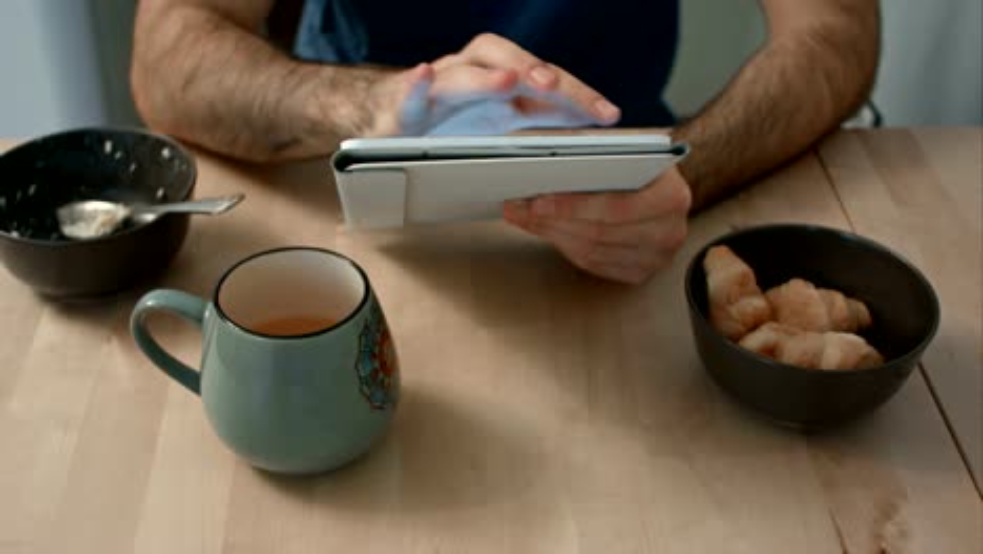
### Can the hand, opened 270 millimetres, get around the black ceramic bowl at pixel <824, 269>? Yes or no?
yes

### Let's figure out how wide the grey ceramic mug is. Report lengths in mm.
119 millimetres

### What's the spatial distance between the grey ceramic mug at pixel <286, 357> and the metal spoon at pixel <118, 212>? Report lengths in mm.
271 millimetres

